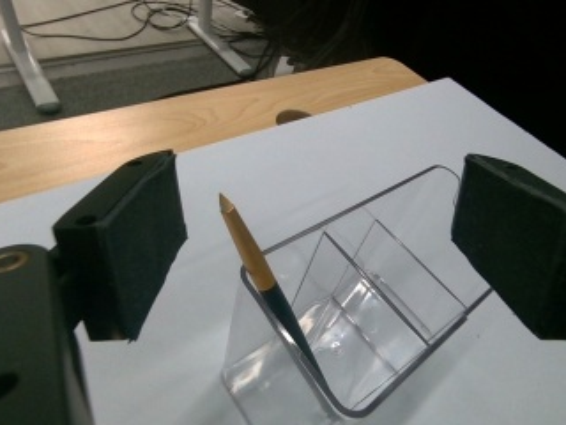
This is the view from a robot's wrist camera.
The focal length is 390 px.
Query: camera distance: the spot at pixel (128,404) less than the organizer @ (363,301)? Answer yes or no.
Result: No
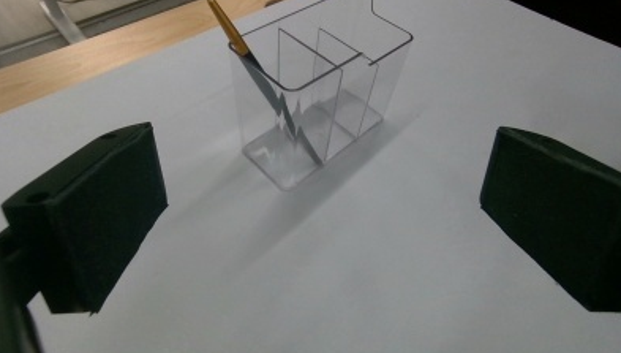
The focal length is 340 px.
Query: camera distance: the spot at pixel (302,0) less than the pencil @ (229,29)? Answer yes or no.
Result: No
